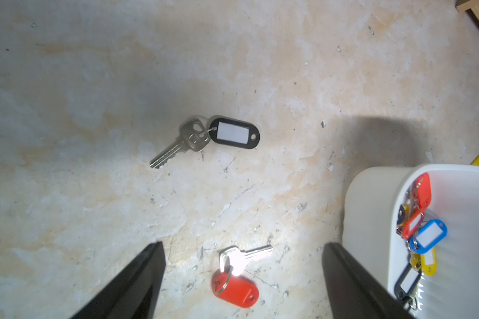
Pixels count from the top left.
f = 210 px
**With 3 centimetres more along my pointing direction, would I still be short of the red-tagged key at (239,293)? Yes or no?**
yes

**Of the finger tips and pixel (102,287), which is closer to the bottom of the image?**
pixel (102,287)

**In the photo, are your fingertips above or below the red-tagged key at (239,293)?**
above

